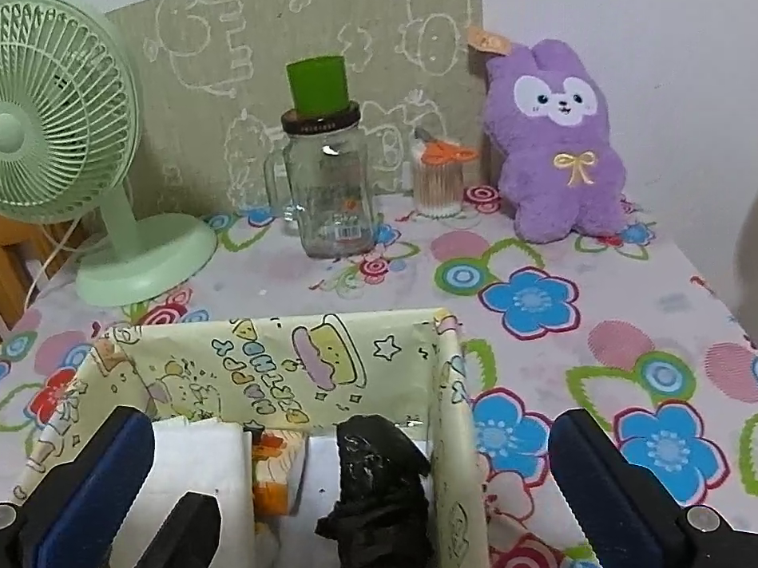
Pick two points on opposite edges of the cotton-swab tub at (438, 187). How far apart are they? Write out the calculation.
Actual size ≈ 5.5 cm
Edges: (412, 170), (462, 184)
Size in pixels = √((462 - 412)² + (184 - 170)²) = 52 px
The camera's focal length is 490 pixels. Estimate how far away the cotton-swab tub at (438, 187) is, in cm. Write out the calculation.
Depth = focal length × actual size / size in pixels = 490 × 5.5 / 52 = 51.8 cm
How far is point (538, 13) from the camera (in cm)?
46.6
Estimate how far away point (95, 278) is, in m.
0.478
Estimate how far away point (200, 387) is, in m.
0.266
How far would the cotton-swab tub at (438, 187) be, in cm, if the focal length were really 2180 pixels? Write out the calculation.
Depth = focal length × actual size / size in pixels = 2180 × 5.5 / 52 = 230.6 cm
